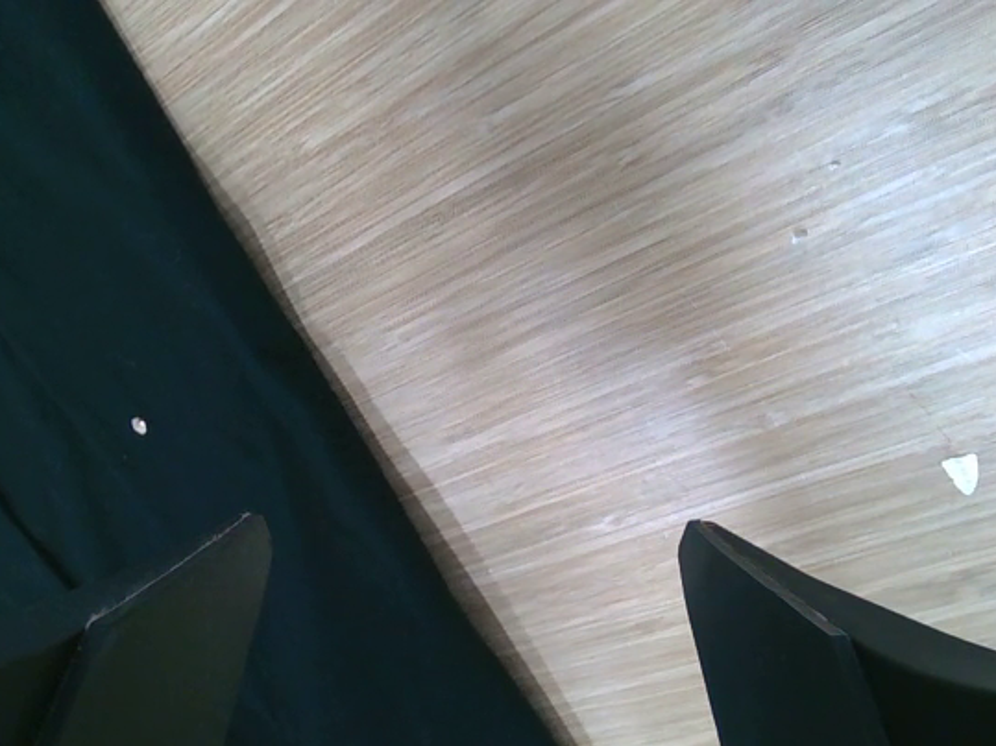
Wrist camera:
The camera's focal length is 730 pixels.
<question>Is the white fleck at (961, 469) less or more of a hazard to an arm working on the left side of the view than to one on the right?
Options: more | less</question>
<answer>less</answer>
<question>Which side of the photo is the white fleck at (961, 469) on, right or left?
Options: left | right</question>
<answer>right</answer>
